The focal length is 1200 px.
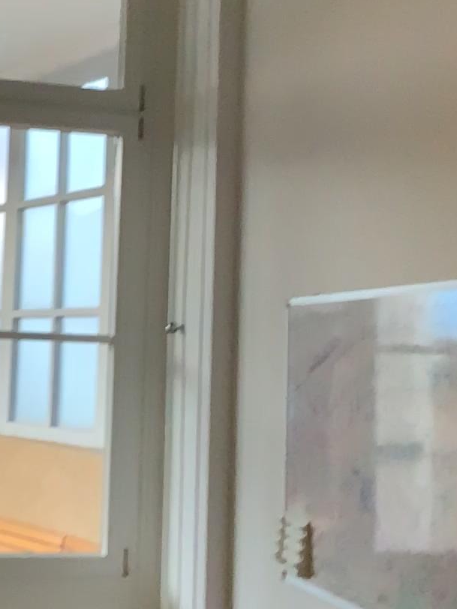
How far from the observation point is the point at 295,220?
10.0ft

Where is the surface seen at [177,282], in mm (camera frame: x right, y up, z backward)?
(-166, 71, -3878)

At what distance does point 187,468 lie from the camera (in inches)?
147

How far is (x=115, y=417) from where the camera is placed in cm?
419

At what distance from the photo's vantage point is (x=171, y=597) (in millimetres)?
3886

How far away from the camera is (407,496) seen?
95.9 inches

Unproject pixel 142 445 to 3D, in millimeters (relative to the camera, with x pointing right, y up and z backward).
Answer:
(-291, -478, -4103)

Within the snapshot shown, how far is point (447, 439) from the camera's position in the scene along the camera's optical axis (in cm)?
228

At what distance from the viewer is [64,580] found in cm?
405

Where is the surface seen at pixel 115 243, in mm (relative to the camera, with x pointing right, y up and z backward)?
(-399, 216, -4210)

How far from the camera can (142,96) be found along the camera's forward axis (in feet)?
13.5

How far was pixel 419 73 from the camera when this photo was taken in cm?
248
